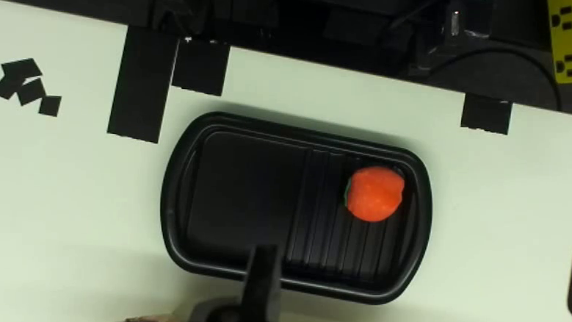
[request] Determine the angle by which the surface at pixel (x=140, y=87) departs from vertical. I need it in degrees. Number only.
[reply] 90
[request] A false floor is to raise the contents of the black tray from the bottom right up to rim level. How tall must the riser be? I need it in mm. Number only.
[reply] 29
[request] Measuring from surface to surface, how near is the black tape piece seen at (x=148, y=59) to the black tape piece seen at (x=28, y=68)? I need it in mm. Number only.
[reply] 73
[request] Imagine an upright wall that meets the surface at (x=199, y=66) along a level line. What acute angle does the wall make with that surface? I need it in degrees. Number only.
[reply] 89
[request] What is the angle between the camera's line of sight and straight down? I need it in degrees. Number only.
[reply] 1
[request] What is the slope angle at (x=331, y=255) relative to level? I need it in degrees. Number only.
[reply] 2
